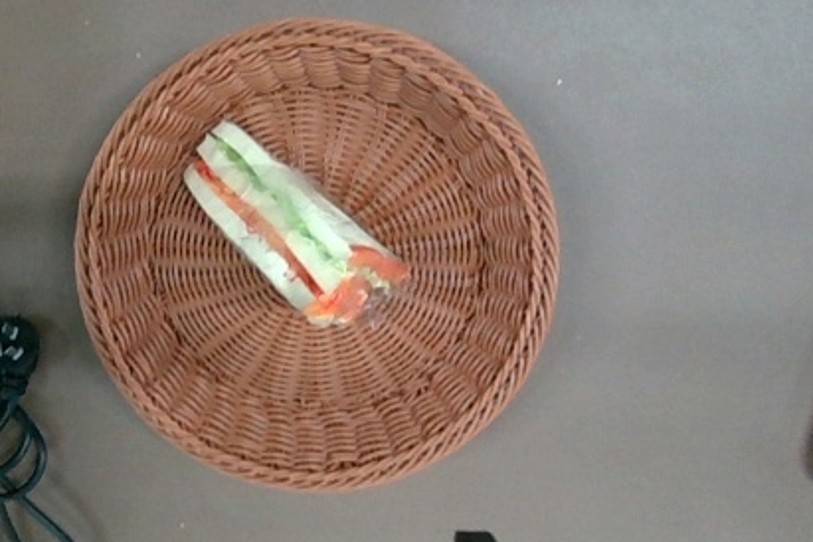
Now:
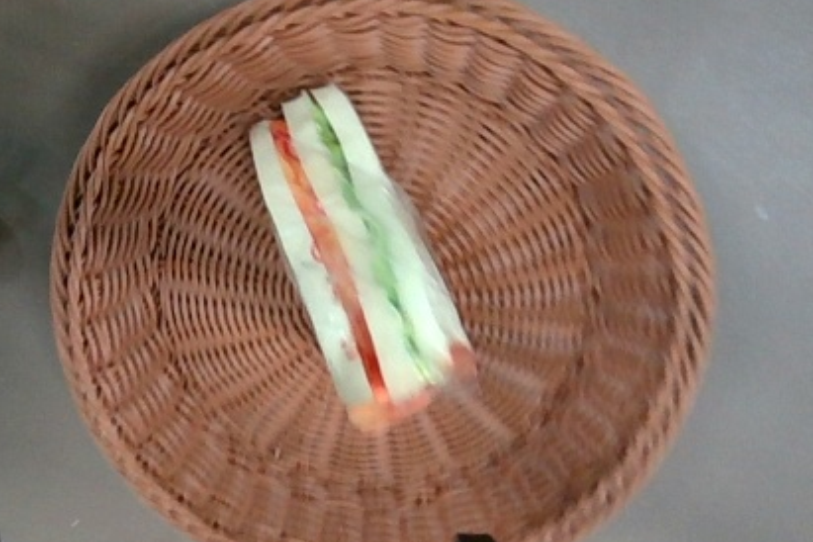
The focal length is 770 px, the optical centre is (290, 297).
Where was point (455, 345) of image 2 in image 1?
[358, 244]
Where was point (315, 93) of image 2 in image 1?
[214, 131]
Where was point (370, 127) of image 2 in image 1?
[262, 138]
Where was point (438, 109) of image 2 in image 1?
[302, 107]
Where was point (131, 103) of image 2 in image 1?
[95, 188]
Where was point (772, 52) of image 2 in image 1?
out of view
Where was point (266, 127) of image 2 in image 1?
[191, 168]
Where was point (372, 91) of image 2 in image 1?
[254, 115]
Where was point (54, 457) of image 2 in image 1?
[147, 479]
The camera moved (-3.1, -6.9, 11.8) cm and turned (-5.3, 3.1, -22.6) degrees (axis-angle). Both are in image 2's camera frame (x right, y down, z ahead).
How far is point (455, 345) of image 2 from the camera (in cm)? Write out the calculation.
In image 1: (358, 244)
Lens distortion: small
With the camera's turn undone = (358, 244) rotated by (5.3, -3.1, 22.6) degrees = (347, 196)
Shift in y = 196 − 345 = -149 px
Pixels from centre = 196 − 297 = -101 px
Depth = (focal length × move down − pixels from centre × move ahead) / shift = (770 × (-6.9) − (-101) × 11.8) / (-149) = (-5313 − (-1191.8)) / (-149) = -4121.2 / (-149) = 27.7 cm
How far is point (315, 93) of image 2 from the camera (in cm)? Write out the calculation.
In image 1: (214, 131)
Lens distortion: small
With the camera's turn undone = (214, 131) rotated by (5.3, -3.1, 22.6) degrees = (256, 30)
Shift in y = 30 − 93 = -63 px
Pixels from centre = 30 − 297 = -267 px
Depth = (focal length × move down − pixels from centre × move ahead) / shift = (770 × (-6.9) − (-267) × 11.8) / (-63) = (-5313 − (-3150.6)) / (-63) = -2162.4 / (-63) = 34.3 cm
